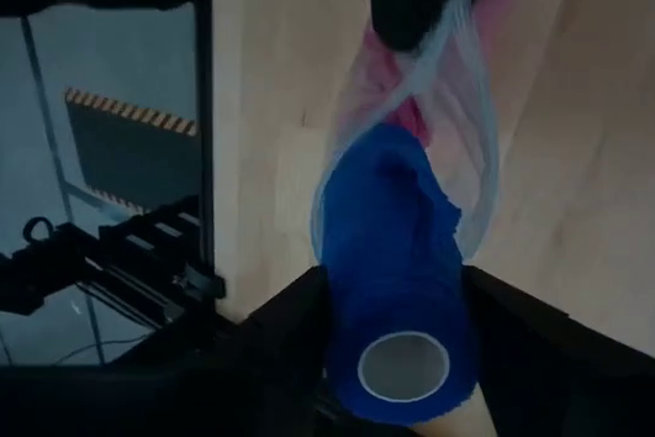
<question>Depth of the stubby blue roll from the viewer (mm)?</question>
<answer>Approximately 87 millimetres.</answer>
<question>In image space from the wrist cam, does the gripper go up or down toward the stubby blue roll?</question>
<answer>Up.</answer>
